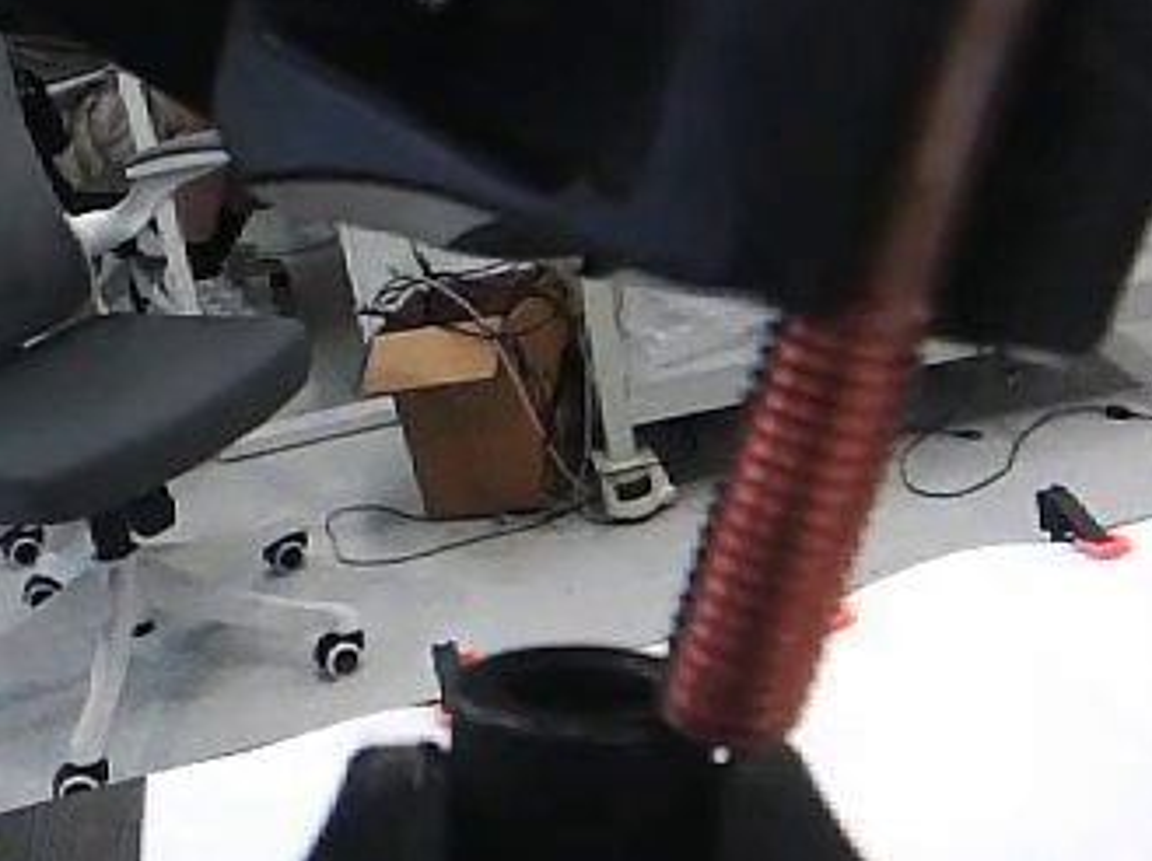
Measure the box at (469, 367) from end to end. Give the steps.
Physical size ≈ 36.2 cm
Opposite edges: (458, 279), (488, 515)
Size in pixels = √((488 - 458)² + (515 - 279)²) = 238 px
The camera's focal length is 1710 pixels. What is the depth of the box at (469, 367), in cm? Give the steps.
Distance from the camera = focal length × physical size / size in pixels = 1710 × 36.2 / 238 = 260.1 cm
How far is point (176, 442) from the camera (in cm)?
198.5
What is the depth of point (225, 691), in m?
2.189
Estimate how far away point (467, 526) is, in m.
2.510
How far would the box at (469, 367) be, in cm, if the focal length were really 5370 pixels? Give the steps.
Distance from the camera = focal length × physical size / size in pixels = 5370 × 36.2 / 238 = 816.8 cm
